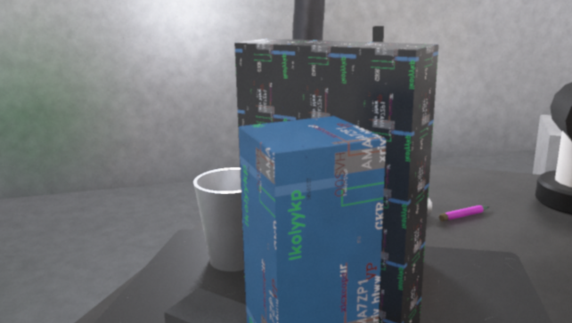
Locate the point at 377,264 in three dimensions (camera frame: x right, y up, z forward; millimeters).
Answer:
(62, -70, 345)

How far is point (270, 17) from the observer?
2761 mm

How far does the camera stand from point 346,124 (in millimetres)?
355

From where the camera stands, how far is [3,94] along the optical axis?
2566 millimetres

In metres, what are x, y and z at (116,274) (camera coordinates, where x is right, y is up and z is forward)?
(-0.652, -0.434, 1.948)

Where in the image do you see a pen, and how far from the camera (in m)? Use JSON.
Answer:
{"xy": [461, 213], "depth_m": 0.730}

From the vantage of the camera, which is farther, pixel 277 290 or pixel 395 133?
pixel 395 133

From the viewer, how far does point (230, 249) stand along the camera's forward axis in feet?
1.922

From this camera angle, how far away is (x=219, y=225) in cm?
57.4

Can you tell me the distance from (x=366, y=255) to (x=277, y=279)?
0.064 metres

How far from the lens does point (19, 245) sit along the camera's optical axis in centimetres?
219.5

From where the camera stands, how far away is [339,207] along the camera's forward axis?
320mm

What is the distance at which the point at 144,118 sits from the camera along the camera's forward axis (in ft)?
9.076

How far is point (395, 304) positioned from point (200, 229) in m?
0.344

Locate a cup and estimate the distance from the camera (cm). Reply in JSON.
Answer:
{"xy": [222, 217], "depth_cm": 56.8}

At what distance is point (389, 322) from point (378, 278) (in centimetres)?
12.5

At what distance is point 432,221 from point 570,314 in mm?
237

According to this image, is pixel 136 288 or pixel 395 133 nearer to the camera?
pixel 395 133
